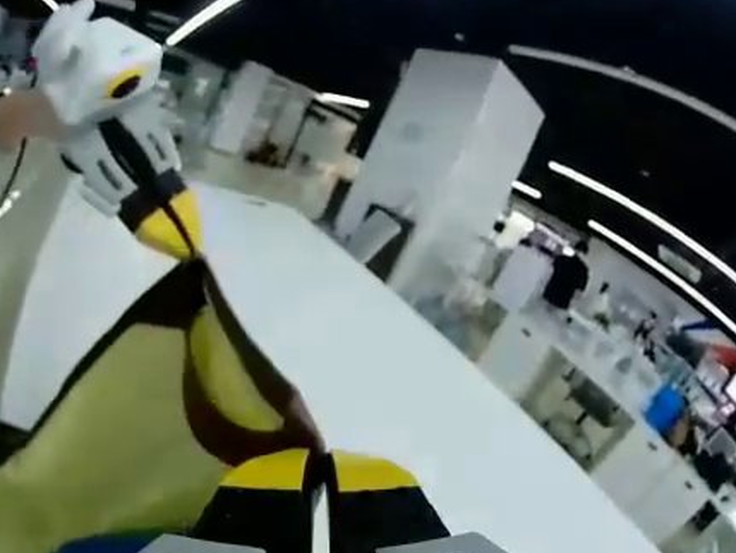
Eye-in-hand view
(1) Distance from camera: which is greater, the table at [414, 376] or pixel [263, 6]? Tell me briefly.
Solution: Comparing pixel [263, 6] and the table at [414, 376], the more distant object is pixel [263, 6].
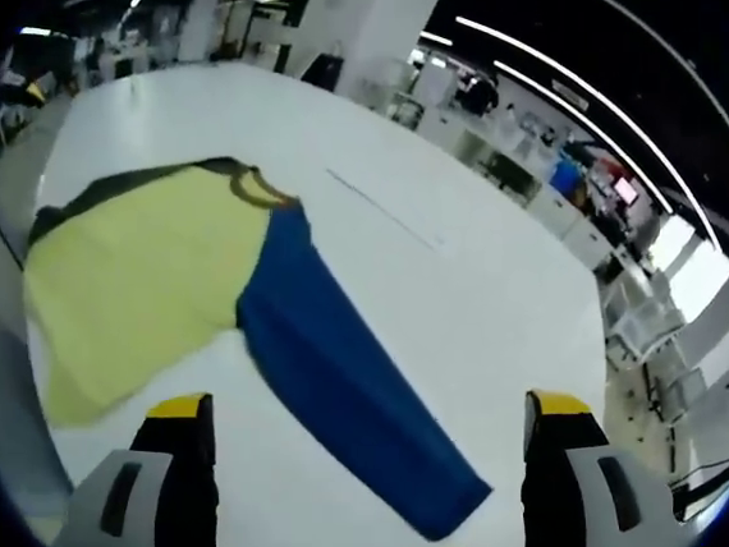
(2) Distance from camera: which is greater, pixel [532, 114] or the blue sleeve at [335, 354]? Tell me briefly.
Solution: Comparing the blue sleeve at [335, 354] and pixel [532, 114], the more distant object is pixel [532, 114].
